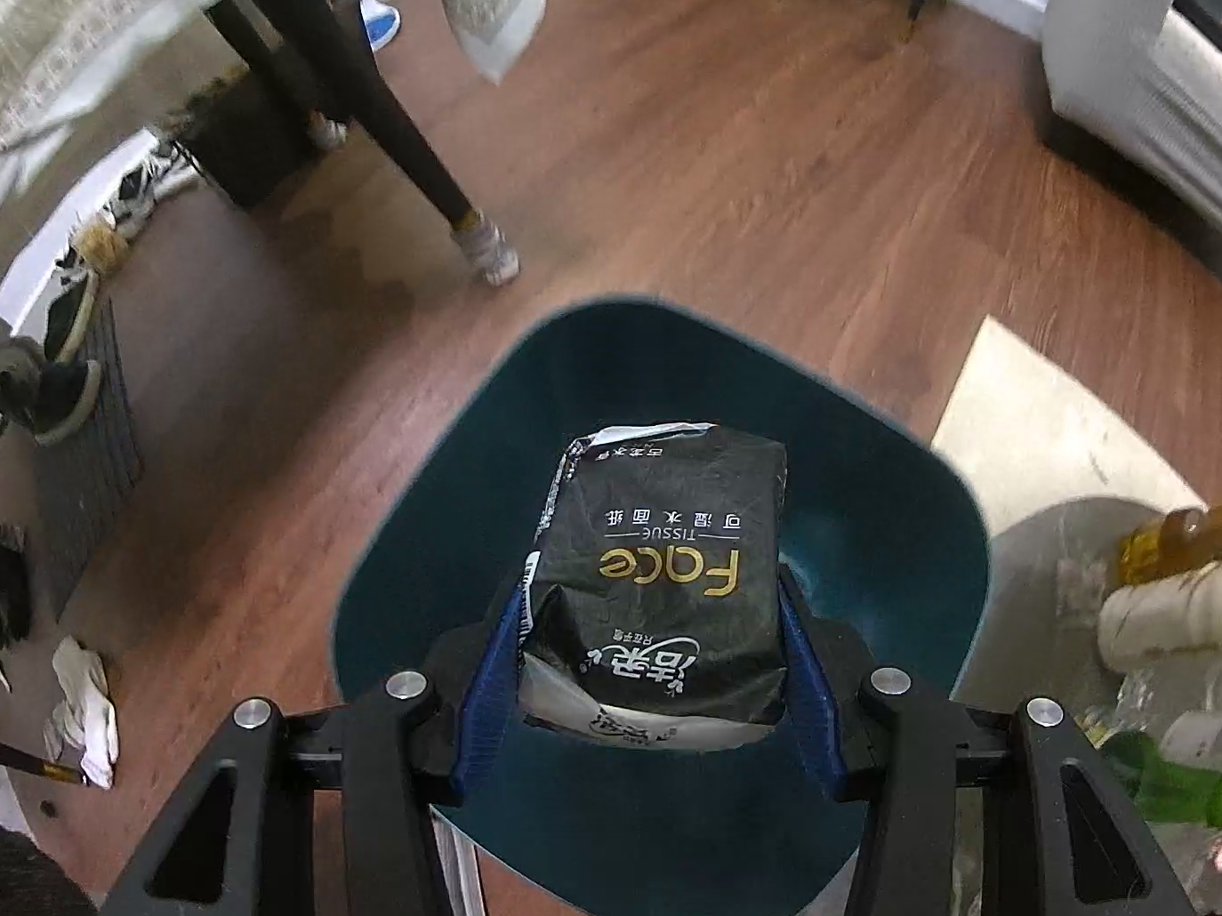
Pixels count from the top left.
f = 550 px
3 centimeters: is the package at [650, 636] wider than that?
Yes.
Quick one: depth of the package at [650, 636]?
About 10.1 centimeters.
